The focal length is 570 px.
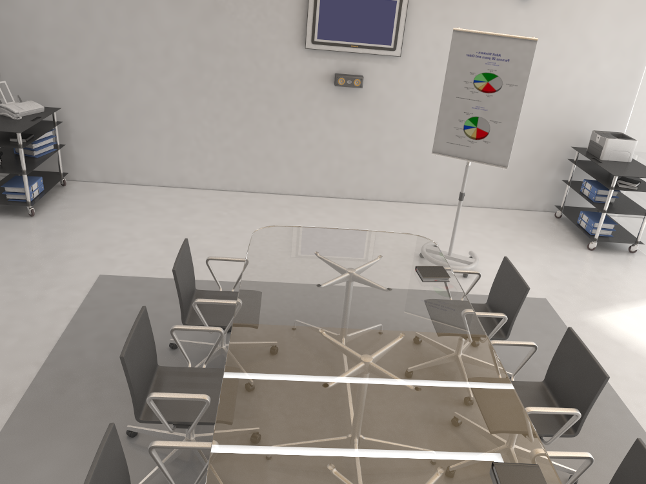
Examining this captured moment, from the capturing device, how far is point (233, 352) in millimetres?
2769

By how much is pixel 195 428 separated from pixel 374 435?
1339 mm

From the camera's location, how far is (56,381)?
3.53 m

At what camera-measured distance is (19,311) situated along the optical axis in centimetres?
416

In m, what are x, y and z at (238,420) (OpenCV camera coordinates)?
(-0.35, 0.74, 2.37)

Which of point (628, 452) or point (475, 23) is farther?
point (475, 23)

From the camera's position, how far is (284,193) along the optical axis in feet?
22.0

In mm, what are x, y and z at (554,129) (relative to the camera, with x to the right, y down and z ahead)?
(2633, -1279, 6505)

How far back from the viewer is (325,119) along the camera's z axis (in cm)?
634

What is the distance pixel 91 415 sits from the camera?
3298 millimetres

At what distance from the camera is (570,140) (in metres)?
6.57

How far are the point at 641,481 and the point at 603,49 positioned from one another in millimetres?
5196

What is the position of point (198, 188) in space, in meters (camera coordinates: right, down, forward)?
(-1.44, -0.62, 6.64)

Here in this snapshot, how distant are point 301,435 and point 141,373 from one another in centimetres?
93

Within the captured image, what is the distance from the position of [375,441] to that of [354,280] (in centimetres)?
132

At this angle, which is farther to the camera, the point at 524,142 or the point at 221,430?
the point at 524,142

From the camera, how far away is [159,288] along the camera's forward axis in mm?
4598

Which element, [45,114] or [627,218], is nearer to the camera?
[45,114]

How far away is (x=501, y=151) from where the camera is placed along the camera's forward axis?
190 inches

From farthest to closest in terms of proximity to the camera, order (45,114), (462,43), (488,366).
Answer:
(45,114), (462,43), (488,366)

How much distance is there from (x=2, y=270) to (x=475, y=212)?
192 inches

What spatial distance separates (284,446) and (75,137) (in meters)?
5.19

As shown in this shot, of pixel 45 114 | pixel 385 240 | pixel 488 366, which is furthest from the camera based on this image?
pixel 45 114
